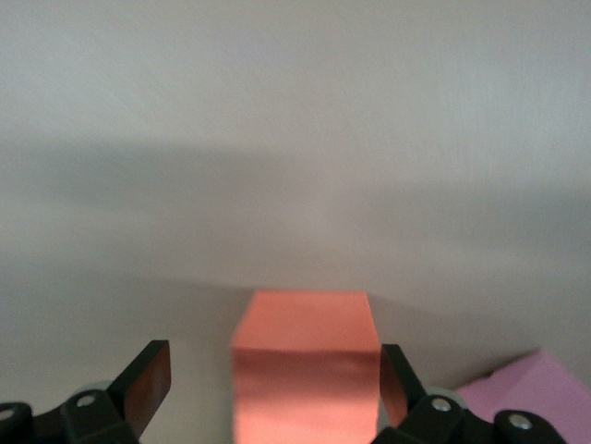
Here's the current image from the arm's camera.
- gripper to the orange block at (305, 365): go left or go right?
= right
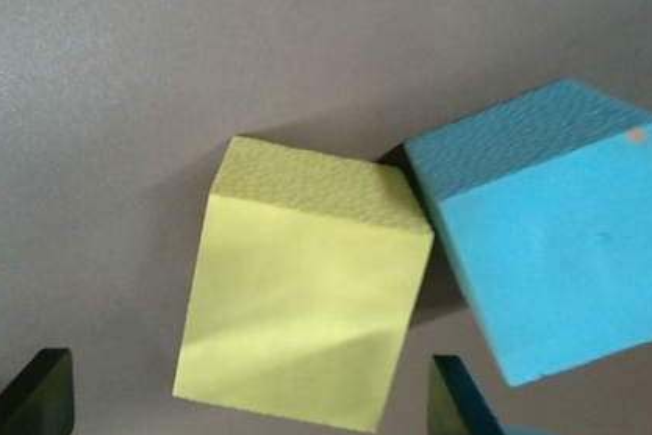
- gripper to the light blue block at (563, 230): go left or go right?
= right
